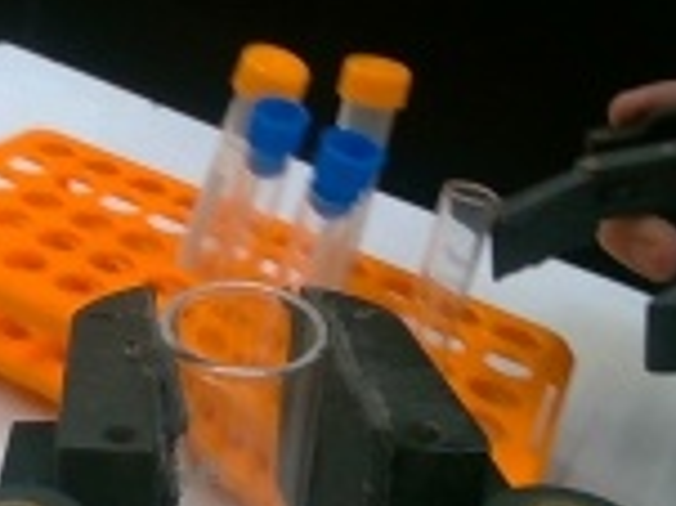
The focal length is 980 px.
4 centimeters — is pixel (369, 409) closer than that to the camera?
nope
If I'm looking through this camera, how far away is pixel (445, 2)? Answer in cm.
116.9 centimeters
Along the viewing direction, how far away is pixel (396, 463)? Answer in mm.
79 millimeters
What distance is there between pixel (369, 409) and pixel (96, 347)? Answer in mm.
28 millimeters
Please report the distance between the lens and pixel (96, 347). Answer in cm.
9.3 centimeters
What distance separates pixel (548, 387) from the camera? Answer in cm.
34.8 centimeters
